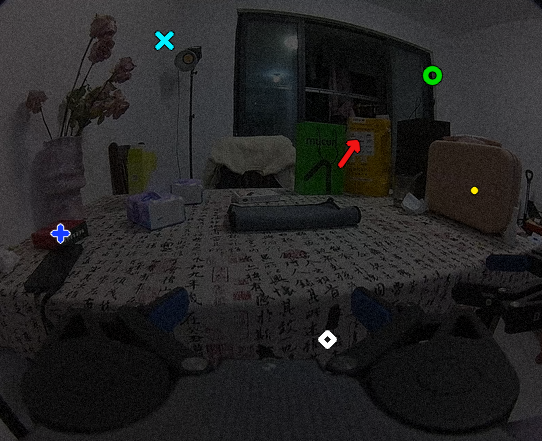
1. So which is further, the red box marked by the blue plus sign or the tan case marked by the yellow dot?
tan case
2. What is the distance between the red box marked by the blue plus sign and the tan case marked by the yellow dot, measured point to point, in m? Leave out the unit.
0.976
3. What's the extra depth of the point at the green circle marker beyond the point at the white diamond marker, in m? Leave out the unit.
1.950
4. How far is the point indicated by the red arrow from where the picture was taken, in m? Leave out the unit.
0.911
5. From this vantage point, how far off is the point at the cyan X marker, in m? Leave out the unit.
1.573
